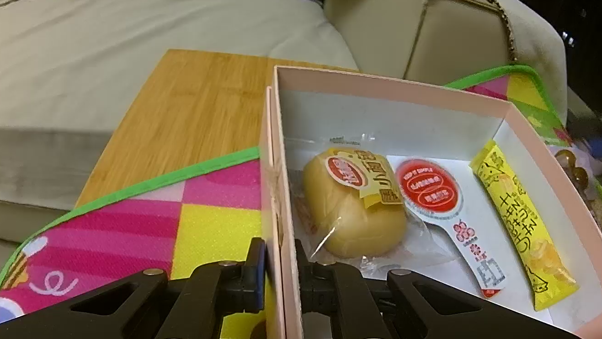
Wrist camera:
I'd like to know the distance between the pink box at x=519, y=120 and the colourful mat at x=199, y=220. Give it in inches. 9.0 inches
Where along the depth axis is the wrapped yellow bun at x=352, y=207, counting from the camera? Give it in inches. 6.4 inches
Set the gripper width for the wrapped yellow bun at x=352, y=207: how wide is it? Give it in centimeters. 4.9 centimeters
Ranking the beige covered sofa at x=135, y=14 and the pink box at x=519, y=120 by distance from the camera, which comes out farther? the beige covered sofa
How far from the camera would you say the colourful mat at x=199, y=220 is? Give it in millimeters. 190 millimeters
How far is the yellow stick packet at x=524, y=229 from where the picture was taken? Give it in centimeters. 17.8 centimeters
